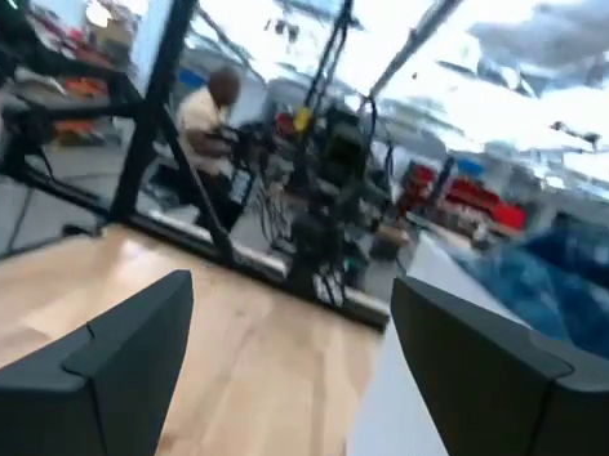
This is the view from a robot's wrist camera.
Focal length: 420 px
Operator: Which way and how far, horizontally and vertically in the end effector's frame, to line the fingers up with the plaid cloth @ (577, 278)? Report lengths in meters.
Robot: right 0.169 m and down 0.047 m
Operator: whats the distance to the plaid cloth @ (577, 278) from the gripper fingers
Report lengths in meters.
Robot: 0.206 m
